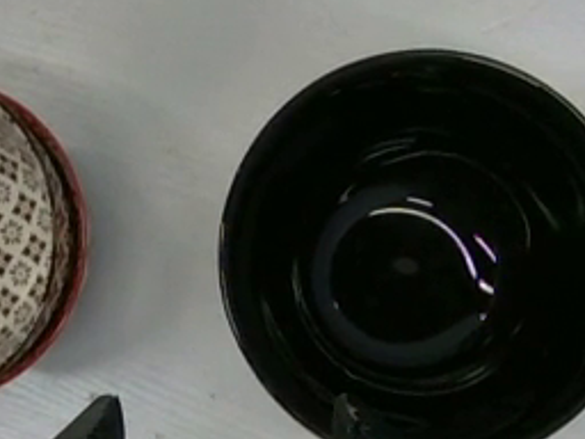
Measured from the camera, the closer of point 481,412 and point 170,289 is point 481,412.
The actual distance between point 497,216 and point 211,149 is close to 12.7 cm.
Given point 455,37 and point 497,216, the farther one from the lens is point 455,37.
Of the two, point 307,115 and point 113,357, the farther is point 113,357.
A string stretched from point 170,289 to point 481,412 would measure 15.0 cm.
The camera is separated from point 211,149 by 36.0 cm.
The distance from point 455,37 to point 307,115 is 12.5 cm.
